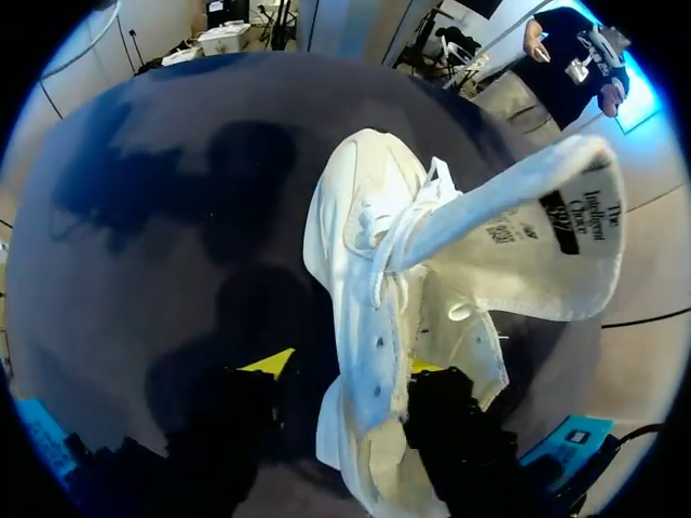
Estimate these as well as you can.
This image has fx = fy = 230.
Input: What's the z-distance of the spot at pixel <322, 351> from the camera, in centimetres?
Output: about 16.8 cm
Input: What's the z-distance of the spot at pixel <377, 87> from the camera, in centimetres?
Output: about 24.5 cm
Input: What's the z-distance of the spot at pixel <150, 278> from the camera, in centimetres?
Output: about 14.7 cm
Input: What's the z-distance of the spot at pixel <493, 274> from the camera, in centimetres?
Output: about 7.9 cm
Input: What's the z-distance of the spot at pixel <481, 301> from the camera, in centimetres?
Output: about 8.7 cm
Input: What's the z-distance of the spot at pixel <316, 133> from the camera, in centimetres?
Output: about 20.7 cm
